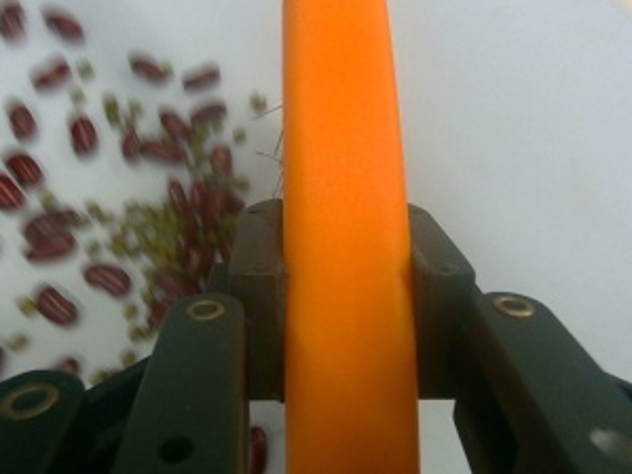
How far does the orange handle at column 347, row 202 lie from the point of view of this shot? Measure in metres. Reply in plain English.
The depth of the orange handle at column 347, row 202 is 0.075 metres.
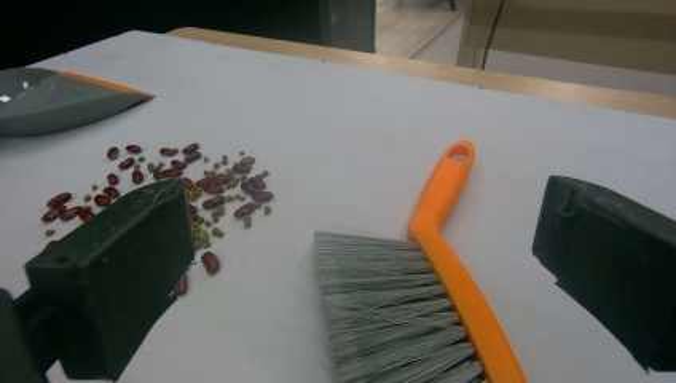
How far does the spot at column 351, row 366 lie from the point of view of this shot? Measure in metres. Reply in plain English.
The depth of the spot at column 351, row 366 is 0.158 metres.
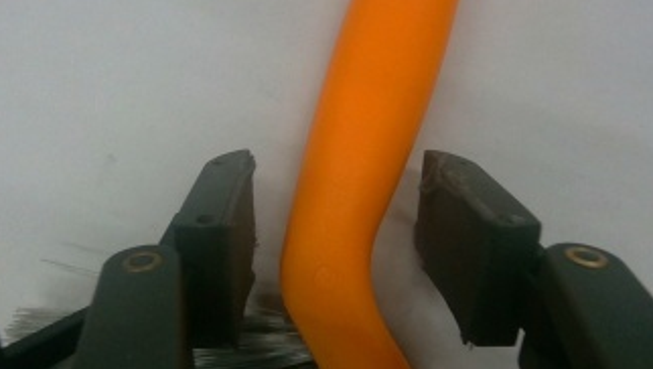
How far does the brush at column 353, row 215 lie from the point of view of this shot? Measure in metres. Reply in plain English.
The depth of the brush at column 353, row 215 is 0.093 metres.
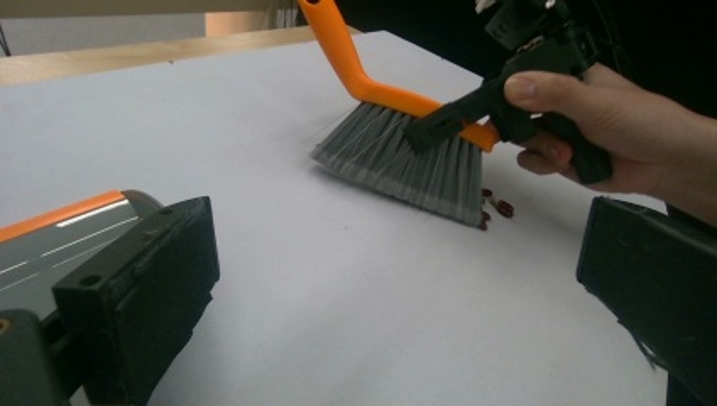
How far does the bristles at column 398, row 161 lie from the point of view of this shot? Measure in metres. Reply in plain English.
The depth of the bristles at column 398, row 161 is 0.286 metres.
